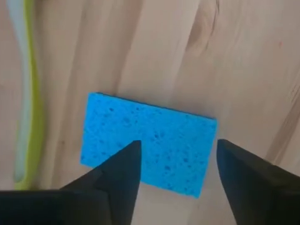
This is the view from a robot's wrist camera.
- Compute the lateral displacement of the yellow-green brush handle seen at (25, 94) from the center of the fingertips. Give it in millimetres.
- Approximately 126 millimetres left.
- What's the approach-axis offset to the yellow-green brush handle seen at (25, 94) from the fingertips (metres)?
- Still 0.070 metres.
